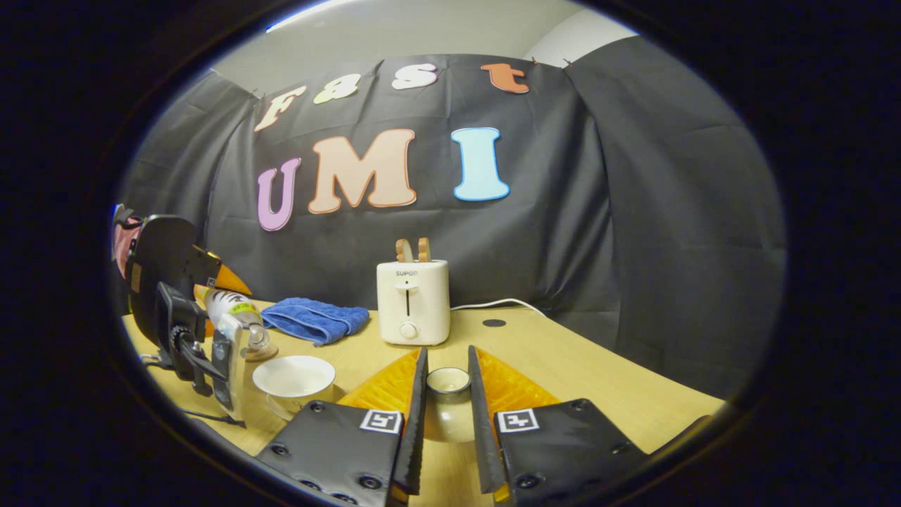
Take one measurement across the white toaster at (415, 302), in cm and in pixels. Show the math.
True size ≈ 14.2 cm
Edge pixels: (378, 304), (448, 302)
Size in the image = sqrt((448 - 378)^2 + (304 - 302)^2) = 70 px
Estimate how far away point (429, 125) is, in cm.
68.7
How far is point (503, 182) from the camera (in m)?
0.694
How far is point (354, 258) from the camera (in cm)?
71.9
